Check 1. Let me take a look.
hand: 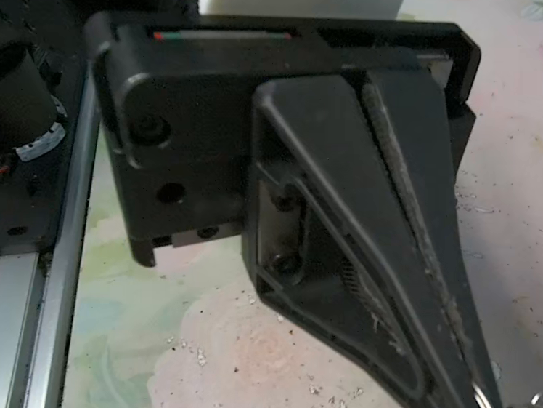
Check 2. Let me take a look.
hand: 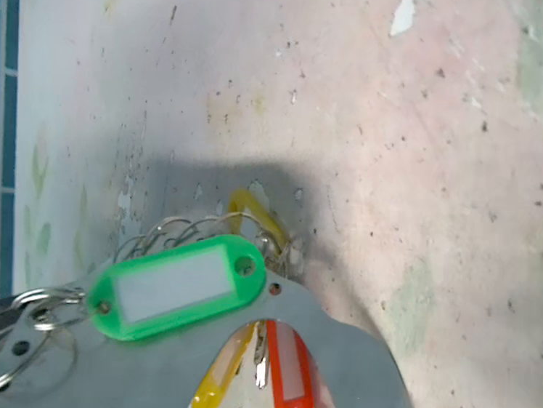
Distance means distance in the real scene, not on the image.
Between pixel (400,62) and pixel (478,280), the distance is 7.0 centimeters.
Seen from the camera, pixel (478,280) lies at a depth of 12.3 centimeters.
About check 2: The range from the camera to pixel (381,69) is 16.2 centimeters.
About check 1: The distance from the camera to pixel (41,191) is 40.4 centimeters.
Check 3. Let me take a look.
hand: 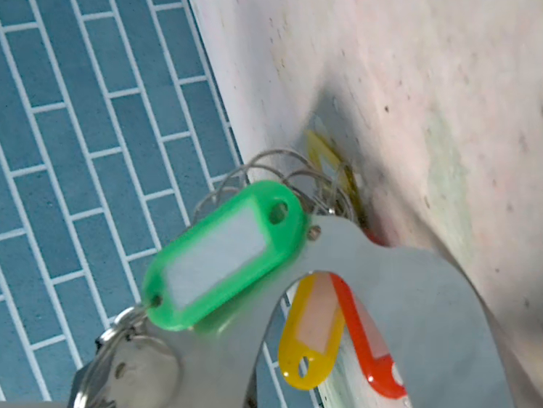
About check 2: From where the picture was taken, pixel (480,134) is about 12.6 centimeters away.
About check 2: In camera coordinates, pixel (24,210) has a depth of 59.9 centimeters.
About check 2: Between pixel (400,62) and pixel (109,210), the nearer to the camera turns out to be pixel (400,62).
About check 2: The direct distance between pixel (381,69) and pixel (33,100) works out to 48.8 centimeters.
